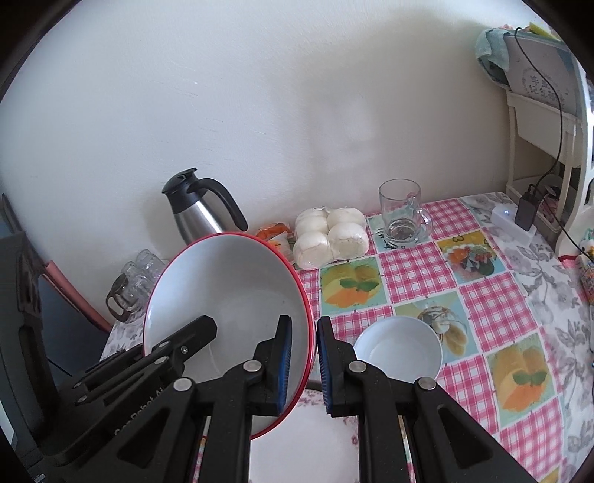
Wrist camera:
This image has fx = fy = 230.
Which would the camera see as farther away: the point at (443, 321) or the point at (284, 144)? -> point at (284, 144)
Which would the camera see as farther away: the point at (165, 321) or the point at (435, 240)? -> point at (435, 240)
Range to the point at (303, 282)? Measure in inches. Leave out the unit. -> 17.7
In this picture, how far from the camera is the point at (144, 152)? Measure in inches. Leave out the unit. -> 17.8
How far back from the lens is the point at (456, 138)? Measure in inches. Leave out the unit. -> 15.6
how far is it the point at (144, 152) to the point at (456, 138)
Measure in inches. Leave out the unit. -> 31.4
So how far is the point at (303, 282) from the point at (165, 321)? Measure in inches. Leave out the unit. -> 13.2
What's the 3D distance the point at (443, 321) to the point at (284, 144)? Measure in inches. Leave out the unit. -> 18.4
